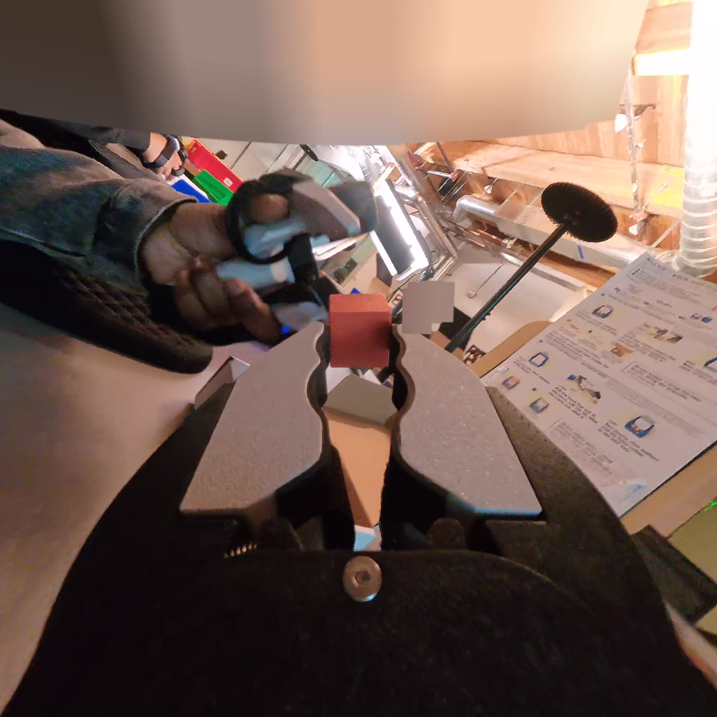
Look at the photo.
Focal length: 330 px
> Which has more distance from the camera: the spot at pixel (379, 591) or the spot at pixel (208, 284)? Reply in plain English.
The farther one is the spot at pixel (208, 284).
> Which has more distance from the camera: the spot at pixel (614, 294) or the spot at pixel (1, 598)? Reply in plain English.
The farther one is the spot at pixel (614, 294).
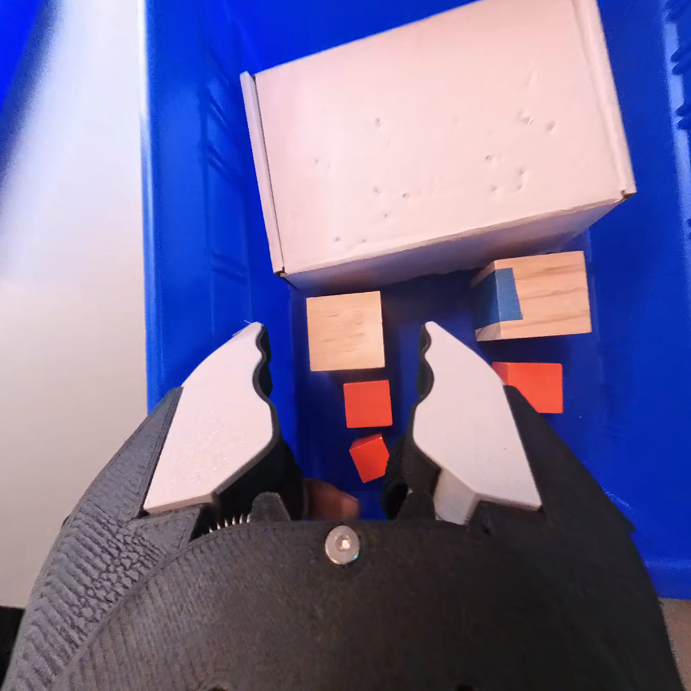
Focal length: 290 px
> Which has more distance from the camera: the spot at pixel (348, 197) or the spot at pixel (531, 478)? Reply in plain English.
The farther one is the spot at pixel (348, 197).
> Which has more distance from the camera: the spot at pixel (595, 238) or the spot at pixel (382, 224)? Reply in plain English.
The farther one is the spot at pixel (595, 238).
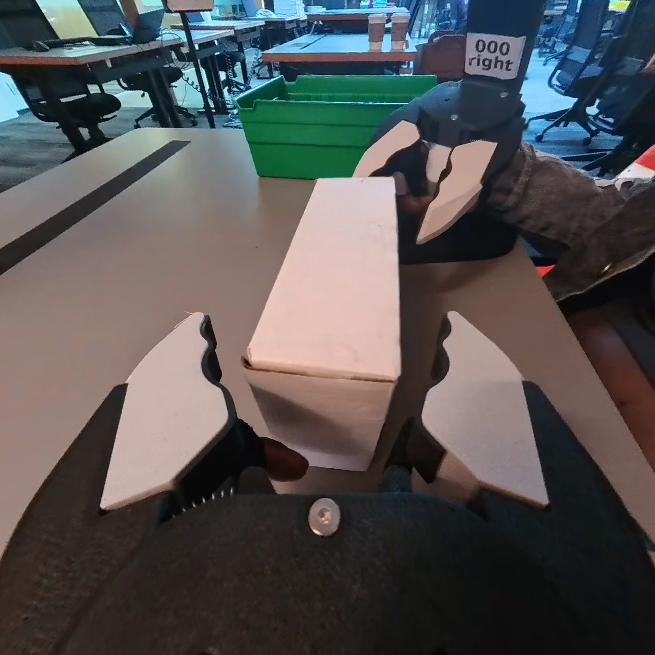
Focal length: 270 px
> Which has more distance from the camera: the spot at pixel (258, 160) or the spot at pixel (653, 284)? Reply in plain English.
The farther one is the spot at pixel (258, 160).
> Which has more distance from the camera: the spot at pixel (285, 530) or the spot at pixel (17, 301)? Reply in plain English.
The farther one is the spot at pixel (17, 301).
